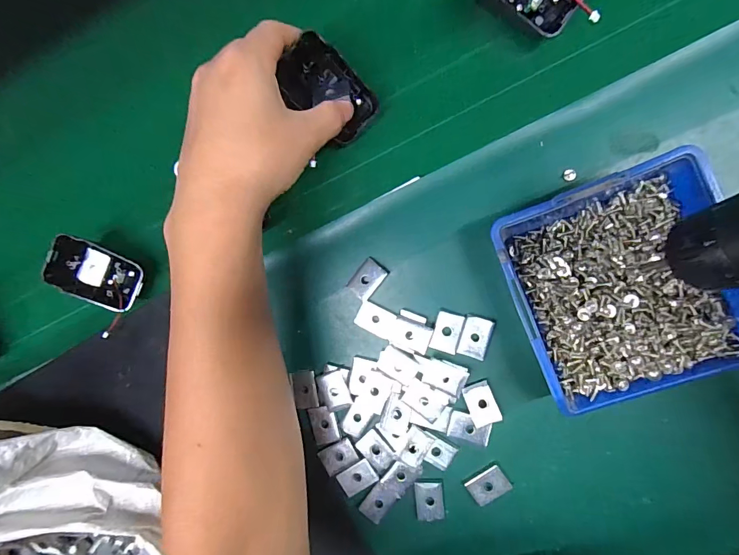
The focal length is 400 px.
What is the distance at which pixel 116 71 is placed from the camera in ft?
2.733

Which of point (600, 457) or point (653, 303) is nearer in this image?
point (653, 303)

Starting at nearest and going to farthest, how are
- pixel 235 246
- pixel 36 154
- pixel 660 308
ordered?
pixel 235 246, pixel 660 308, pixel 36 154

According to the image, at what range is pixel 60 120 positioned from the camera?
761mm

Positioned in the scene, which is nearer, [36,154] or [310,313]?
[310,313]

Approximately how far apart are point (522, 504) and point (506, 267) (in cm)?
18.2

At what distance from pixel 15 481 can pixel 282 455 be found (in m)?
0.202

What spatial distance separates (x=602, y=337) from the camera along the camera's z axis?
231 millimetres

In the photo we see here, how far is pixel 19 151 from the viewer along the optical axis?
72.2 centimetres

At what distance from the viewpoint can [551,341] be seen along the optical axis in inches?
9.20

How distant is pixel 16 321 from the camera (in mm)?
391

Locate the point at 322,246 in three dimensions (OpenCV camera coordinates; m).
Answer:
(-0.035, -0.023, 0.299)

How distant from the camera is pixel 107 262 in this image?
33.1 centimetres

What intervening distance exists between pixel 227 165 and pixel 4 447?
26.0 centimetres

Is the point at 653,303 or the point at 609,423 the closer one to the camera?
the point at 653,303

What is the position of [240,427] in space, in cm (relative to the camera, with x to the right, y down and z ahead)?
(-6.9, 8.0, 21.2)

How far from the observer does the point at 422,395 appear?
0.921 ft

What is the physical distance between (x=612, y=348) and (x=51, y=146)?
960 mm

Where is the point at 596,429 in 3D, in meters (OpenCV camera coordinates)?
(0.155, 0.104, 0.272)

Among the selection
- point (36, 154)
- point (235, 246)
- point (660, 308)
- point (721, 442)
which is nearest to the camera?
point (235, 246)

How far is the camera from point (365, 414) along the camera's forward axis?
11.61 inches

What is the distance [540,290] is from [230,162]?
0.190 metres
